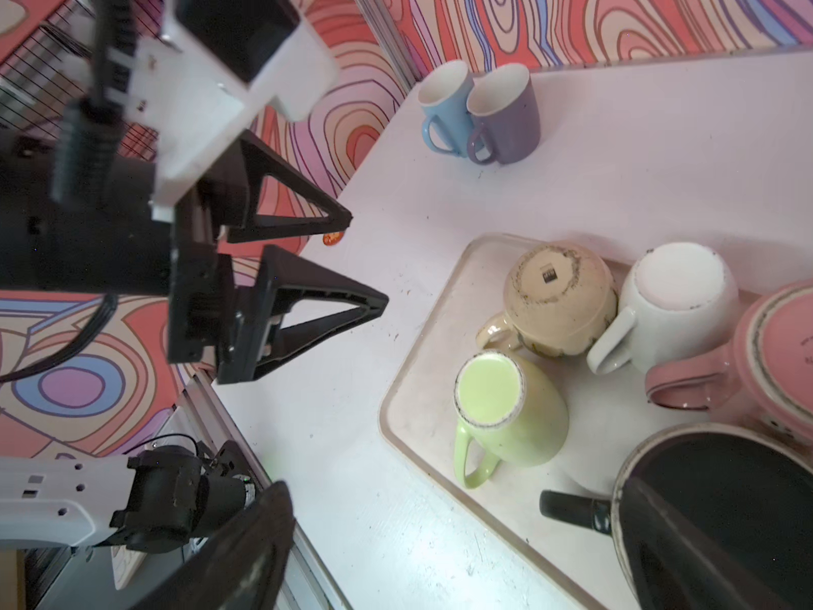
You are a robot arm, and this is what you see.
hand-frame displacement to the upturned black mug at [774, 501]	15 centimetres to the right; 6 centimetres down; 4 centimetres forward.
